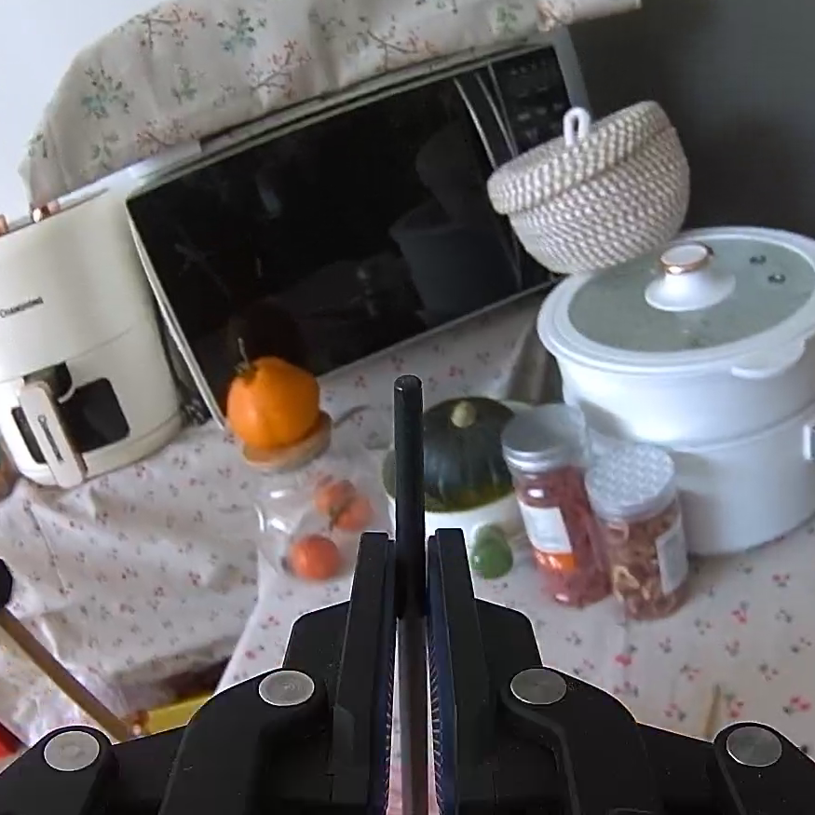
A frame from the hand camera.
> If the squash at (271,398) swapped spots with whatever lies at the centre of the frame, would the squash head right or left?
Right
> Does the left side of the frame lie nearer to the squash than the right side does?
Yes
